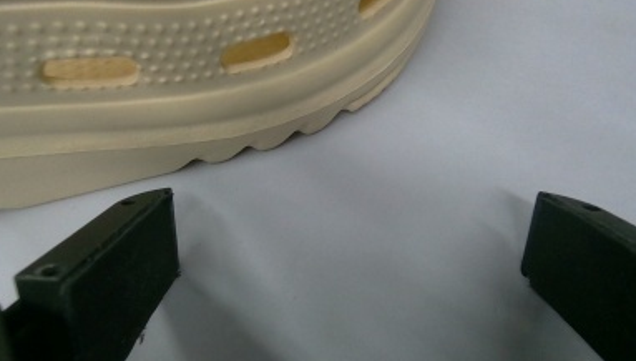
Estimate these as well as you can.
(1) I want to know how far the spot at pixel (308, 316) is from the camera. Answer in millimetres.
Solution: 100 millimetres
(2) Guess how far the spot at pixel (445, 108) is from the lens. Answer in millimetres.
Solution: 126 millimetres
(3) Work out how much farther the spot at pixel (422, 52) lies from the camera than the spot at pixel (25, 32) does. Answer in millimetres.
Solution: 67 millimetres
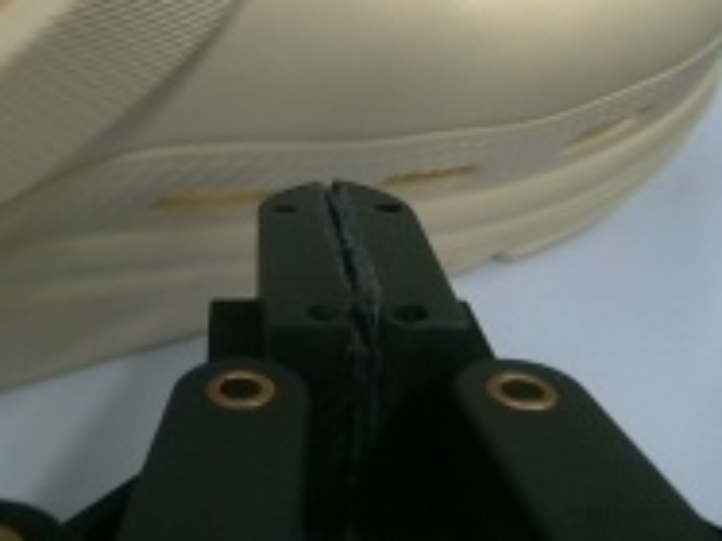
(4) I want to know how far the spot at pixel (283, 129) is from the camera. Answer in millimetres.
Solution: 104 millimetres
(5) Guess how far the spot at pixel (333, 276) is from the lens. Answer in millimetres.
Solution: 88 millimetres
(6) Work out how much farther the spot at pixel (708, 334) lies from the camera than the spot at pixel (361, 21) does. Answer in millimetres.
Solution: 73 millimetres
